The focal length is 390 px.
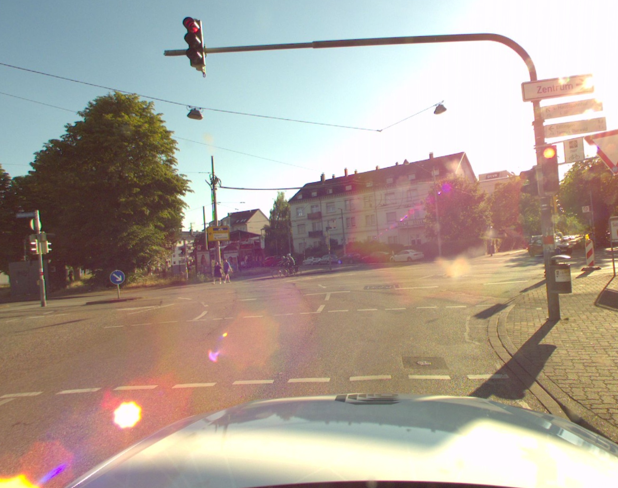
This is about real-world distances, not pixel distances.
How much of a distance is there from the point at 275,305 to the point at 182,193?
25.7m

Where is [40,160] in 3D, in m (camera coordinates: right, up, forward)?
(-18.35, 5.74, 29.89)

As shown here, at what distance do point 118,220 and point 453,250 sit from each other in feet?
107

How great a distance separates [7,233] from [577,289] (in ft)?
167

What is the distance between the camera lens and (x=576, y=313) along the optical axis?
6.62m

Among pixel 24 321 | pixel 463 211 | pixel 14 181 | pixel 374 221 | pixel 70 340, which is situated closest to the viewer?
pixel 70 340

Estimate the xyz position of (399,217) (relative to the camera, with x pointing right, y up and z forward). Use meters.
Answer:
(16.70, 4.62, 67.93)

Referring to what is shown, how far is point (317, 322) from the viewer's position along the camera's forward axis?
820 cm

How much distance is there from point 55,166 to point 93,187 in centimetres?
262

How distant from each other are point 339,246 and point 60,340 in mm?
62288

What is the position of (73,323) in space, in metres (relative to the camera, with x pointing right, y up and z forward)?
(-6.37, -2.19, 11.70)

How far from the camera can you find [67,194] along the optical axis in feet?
104

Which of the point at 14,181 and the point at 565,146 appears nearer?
the point at 565,146

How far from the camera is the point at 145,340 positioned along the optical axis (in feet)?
26.5

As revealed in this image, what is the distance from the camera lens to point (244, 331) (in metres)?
7.88

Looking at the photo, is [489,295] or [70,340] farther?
[489,295]

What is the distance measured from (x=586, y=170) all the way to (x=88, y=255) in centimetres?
4987

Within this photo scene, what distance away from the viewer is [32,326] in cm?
1226

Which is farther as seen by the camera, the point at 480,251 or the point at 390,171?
the point at 390,171

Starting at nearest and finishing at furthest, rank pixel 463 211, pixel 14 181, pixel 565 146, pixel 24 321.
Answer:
1. pixel 565 146
2. pixel 24 321
3. pixel 463 211
4. pixel 14 181

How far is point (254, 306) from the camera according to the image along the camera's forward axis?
1168 cm

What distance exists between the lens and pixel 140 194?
32073 mm

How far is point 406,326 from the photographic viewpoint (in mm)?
7078
